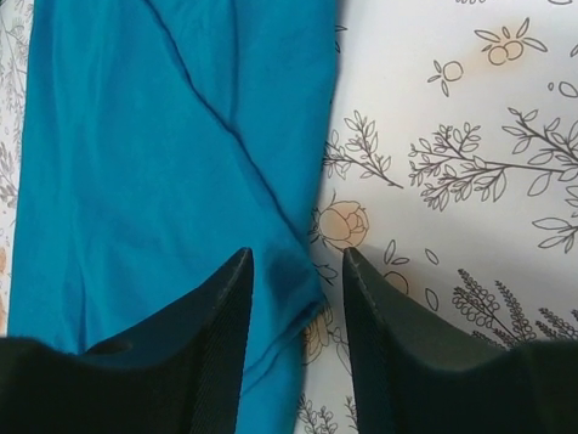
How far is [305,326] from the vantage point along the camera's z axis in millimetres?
161

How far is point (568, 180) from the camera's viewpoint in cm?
11.3

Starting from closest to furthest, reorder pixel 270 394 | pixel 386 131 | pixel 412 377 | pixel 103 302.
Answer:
pixel 412 377 < pixel 386 131 < pixel 270 394 < pixel 103 302

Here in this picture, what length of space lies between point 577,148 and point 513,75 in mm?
25

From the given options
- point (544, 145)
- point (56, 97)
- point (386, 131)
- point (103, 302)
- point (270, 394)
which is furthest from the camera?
point (56, 97)

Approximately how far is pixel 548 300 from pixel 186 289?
0.429ft

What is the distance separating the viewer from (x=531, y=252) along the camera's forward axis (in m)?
0.118

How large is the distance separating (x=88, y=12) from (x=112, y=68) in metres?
0.047

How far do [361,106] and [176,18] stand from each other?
10.6 cm

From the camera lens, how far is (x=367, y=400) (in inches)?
3.37

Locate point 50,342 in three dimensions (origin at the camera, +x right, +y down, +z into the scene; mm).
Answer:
(-130, 68, 265)

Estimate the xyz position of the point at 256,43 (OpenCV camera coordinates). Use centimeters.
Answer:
(-1.2, -6.2, 16.9)

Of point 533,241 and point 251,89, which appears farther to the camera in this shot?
point 251,89

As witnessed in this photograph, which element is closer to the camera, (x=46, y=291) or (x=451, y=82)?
(x=451, y=82)

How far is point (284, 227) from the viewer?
159 mm

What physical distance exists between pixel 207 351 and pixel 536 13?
0.113 m

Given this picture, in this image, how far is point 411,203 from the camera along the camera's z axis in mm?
140

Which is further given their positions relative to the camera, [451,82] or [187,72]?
[187,72]

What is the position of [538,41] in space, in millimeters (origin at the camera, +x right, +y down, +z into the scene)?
(63, -44, 116)

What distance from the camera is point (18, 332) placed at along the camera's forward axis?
293 mm

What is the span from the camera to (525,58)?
0.389 ft

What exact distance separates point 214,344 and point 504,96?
0.317 feet

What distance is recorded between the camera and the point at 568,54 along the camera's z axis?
0.368ft
